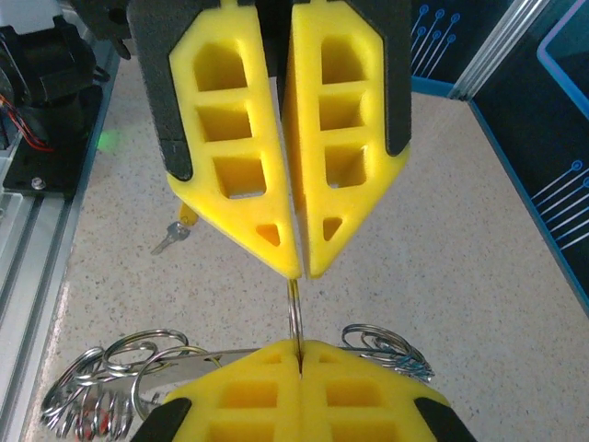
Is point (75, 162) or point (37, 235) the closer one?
point (37, 235)

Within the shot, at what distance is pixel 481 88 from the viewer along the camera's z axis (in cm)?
82.5

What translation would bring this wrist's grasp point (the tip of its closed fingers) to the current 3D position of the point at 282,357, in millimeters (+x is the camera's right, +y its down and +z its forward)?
(-4, -5, -13)

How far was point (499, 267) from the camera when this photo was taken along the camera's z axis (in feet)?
1.780

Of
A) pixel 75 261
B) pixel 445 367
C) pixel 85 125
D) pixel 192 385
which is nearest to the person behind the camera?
pixel 192 385

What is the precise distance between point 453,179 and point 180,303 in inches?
19.64

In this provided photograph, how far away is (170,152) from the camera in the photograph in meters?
0.079

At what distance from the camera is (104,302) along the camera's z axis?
0.363m

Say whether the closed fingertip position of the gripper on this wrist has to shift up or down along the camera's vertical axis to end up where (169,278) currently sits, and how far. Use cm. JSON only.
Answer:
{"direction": "down", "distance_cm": 2.5}

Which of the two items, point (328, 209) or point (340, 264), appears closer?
point (328, 209)

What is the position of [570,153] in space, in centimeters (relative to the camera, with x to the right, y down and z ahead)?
(47.8, -12.5, 62.2)

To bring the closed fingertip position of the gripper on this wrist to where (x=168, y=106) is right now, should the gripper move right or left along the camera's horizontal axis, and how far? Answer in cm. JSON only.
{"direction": "left", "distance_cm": 2.9}

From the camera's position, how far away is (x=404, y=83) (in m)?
0.083

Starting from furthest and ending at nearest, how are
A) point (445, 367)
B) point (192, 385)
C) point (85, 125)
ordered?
point (85, 125)
point (445, 367)
point (192, 385)

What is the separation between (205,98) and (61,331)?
35.5 centimetres

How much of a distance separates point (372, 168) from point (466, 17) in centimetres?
82.2

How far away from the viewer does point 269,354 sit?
81mm

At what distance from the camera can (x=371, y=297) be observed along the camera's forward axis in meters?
0.452

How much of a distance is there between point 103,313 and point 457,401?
15.60 inches

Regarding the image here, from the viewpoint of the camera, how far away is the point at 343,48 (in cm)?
8.2

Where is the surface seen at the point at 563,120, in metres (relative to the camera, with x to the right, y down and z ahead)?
(0.478, -0.187, 0.637)

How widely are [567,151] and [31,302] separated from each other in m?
0.810

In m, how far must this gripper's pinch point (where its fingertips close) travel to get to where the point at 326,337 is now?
0.329

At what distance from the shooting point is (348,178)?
96 mm

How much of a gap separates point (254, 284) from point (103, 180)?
228 mm

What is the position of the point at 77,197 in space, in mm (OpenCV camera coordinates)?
(-256, -32, 420)

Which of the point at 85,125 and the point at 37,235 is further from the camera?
the point at 85,125
